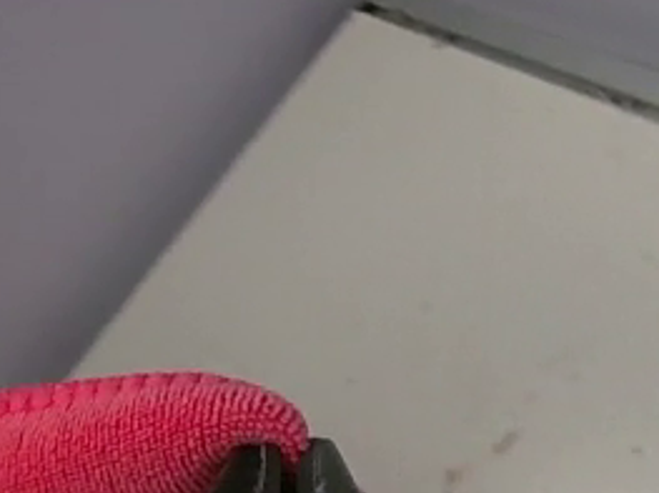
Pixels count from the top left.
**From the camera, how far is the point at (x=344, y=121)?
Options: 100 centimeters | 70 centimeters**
70 centimeters

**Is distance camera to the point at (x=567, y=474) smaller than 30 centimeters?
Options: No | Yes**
No

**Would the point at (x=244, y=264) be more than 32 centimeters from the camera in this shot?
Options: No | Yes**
Yes

